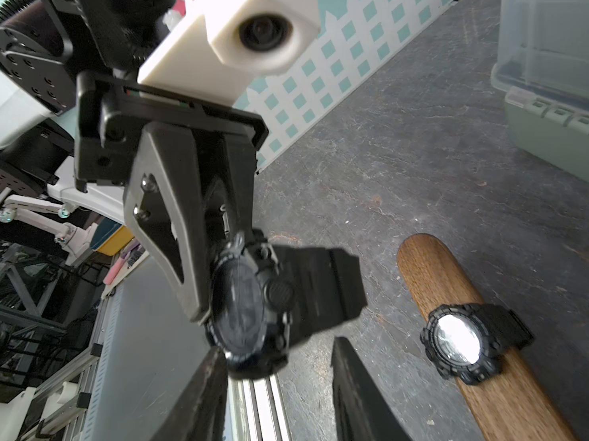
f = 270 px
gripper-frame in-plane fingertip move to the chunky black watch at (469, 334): right: 15.2 cm, down: 8.3 cm
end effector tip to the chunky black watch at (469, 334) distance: 19.4 cm
